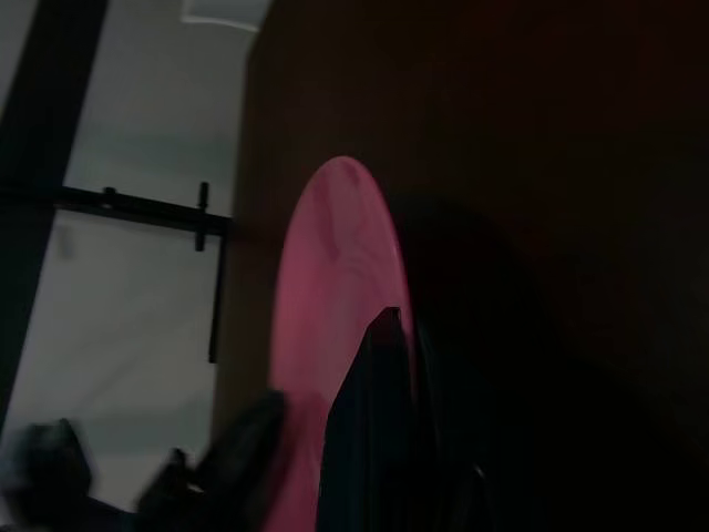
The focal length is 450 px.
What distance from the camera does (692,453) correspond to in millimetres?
91

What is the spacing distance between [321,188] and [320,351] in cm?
8.2

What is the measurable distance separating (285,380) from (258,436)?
1.25 inches

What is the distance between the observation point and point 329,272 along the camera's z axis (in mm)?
220

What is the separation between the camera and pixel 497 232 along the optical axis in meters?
0.15

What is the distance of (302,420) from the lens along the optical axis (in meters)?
0.23

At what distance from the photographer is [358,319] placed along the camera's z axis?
0.624 ft

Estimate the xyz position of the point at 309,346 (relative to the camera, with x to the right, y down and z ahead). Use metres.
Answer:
(-0.023, 0.045, 0.235)

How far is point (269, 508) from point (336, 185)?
0.17m

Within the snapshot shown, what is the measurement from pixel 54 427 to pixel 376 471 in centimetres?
24.2

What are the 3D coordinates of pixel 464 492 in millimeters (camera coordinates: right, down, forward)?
(16, 33, 64)

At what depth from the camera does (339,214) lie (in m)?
0.20

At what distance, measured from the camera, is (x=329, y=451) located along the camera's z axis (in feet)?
0.24

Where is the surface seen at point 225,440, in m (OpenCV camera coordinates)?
(-0.071, 0.098, 0.244)

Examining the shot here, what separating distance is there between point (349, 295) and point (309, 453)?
0.09 meters

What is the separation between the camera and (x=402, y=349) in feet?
0.28

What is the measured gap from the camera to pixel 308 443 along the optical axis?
225mm

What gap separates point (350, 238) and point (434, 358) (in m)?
0.12
